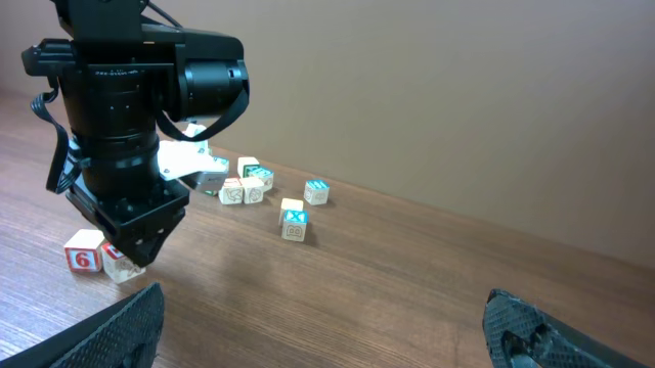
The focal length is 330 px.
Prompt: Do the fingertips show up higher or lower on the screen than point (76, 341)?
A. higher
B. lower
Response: A. higher

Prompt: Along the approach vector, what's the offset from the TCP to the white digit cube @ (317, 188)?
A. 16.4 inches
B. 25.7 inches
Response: A. 16.4 inches

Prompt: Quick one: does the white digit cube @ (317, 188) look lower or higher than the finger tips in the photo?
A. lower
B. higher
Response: B. higher

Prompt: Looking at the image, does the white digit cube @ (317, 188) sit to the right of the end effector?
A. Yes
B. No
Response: B. No

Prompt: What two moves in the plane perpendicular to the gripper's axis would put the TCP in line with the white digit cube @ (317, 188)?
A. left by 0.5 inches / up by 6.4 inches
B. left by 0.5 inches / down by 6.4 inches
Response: B. left by 0.5 inches / down by 6.4 inches

